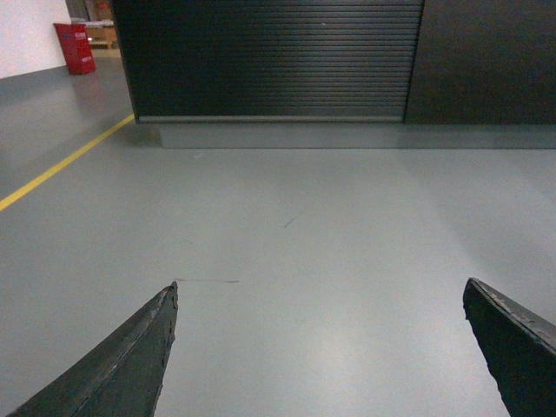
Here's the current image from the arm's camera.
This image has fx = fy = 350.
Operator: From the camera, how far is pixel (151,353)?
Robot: Roughly 0.08 m from the viewpoint.
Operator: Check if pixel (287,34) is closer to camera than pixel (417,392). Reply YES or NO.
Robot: NO.
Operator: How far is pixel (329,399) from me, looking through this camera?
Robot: The depth is 0.69 m.
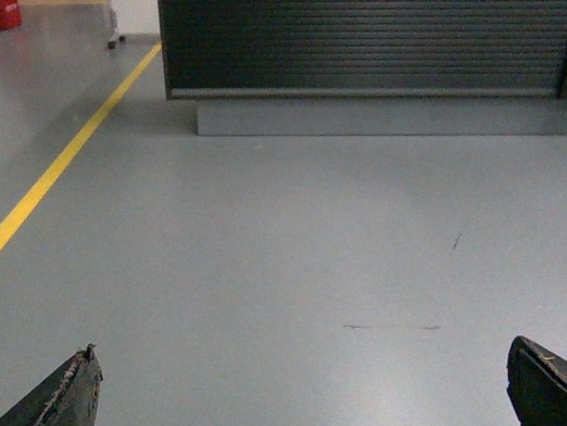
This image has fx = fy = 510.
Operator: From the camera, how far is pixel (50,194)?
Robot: Roughly 1.41 m from the viewpoint.
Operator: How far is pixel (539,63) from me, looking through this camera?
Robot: The depth is 1.74 m.
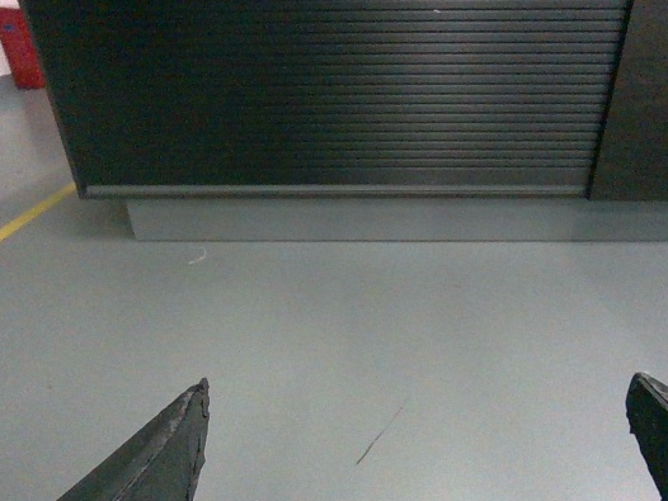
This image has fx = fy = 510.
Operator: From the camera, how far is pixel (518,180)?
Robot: Roughly 1.29 m from the viewpoint.
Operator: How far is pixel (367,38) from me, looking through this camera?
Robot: The depth is 1.19 m.
